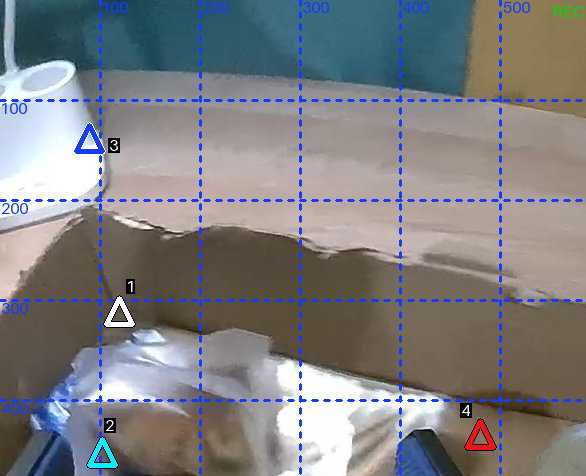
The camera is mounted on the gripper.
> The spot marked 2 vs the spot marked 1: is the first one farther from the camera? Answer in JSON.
{"value": false}
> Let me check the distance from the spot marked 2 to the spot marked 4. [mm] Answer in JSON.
{"value_mm": 150}
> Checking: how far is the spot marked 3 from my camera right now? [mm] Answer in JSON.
{"value_mm": 366}
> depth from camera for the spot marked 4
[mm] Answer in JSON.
{"value_mm": 205}
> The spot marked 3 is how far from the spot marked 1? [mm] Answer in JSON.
{"value_mm": 169}
